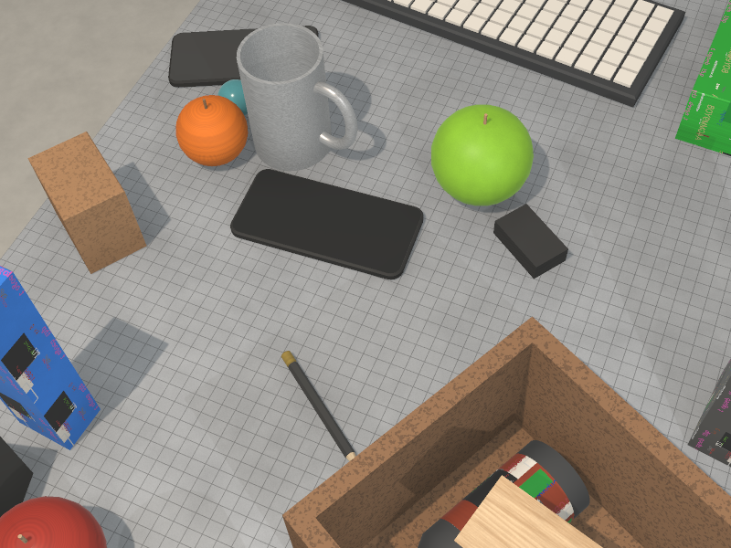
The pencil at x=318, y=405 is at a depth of 695 mm.
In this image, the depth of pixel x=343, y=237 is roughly 777 mm.
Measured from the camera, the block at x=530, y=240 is 758 mm away.
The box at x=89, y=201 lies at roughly 721 mm from the camera.
